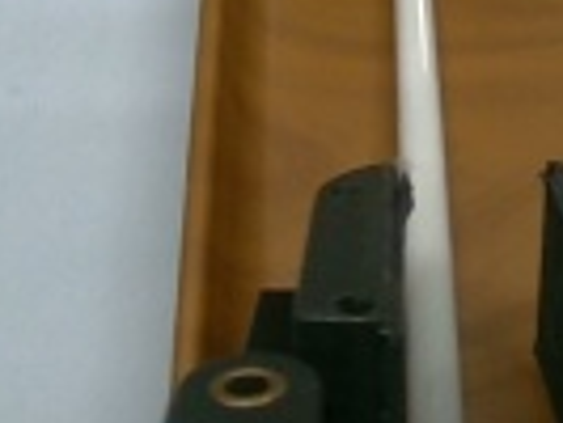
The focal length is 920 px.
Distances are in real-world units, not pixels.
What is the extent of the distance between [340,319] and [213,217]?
0.157 ft

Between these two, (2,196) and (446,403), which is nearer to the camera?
(446,403)

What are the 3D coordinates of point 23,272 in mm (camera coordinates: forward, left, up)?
(128, 34, -8)

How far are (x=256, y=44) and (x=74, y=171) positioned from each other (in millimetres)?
33

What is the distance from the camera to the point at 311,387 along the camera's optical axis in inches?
2.75

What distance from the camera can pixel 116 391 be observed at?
0.118 m

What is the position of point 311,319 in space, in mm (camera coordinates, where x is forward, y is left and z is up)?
(74, -3, -9)

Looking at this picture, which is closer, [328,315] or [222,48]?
[328,315]

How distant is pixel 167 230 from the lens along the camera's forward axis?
0.425 ft

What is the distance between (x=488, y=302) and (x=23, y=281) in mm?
64

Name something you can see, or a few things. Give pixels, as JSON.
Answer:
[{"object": "white chopstick", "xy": [425, 209]}]

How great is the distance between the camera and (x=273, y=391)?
7.0 centimetres

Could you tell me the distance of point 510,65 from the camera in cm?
13.5

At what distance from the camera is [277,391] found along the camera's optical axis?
70 mm

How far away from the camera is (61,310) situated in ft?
0.409

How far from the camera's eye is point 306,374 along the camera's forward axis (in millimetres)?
71

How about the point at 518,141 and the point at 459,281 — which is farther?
the point at 518,141

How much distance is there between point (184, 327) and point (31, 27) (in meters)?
0.067
